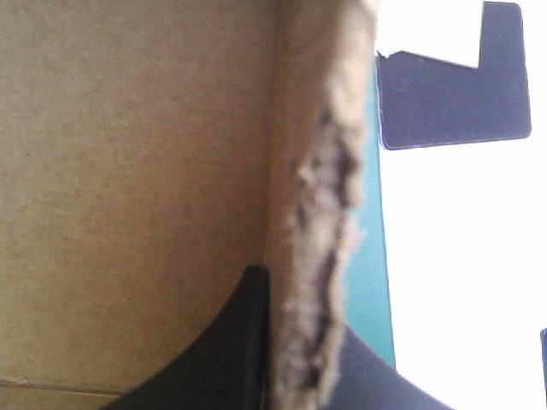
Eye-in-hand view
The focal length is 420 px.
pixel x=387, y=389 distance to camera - 65 millimeters
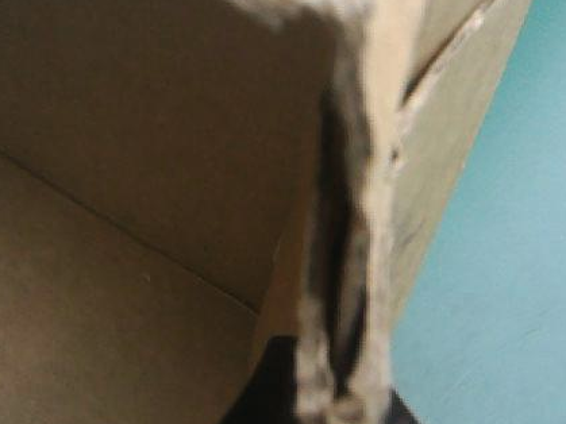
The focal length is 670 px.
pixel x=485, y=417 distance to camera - 272 millimeters
